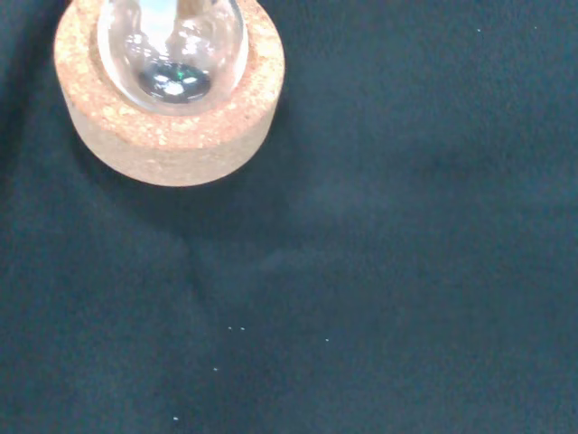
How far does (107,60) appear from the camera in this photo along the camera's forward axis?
0.179 meters

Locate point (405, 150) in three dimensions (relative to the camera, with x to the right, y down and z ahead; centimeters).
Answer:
(4.7, -2.8, 22.8)

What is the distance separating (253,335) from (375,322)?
0.044m

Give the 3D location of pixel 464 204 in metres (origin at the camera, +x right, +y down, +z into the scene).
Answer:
(0.069, -0.005, 0.222)

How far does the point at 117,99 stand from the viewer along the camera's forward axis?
176mm

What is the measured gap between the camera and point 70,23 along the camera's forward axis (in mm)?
184

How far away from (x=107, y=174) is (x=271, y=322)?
81 millimetres

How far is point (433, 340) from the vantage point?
199 millimetres

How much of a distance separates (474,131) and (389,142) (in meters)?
0.039

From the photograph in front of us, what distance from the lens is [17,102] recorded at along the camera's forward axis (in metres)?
0.207

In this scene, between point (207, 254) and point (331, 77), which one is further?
point (331, 77)

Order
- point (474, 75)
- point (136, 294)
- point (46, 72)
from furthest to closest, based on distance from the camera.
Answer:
point (474, 75)
point (46, 72)
point (136, 294)

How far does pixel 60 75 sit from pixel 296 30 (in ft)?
0.349

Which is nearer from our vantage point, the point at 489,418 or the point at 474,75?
the point at 489,418

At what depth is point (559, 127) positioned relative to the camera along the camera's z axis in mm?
245

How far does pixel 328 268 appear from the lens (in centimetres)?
20.3

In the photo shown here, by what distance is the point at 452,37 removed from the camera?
25.5 centimetres
